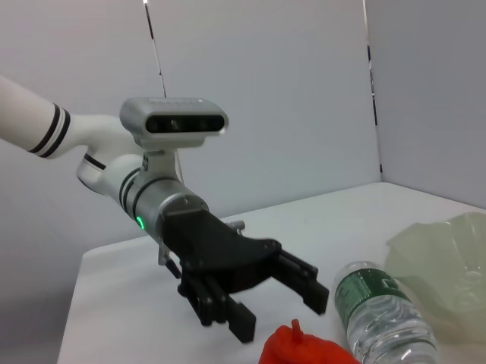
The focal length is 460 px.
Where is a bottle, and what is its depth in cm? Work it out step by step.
Location: (387, 330)
Opposite edges: (346, 330), (413, 306)
Span in the image = √((413 − 346)² + (330 − 306)²) = 71 px
True span ≈ 5.5 cm
Distance from the camera = focal length × true span / span in the image = 460 × 5.5 / 71 = 35.6 cm
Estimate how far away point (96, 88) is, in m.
0.809
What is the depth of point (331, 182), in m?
0.954
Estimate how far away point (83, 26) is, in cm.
78.9
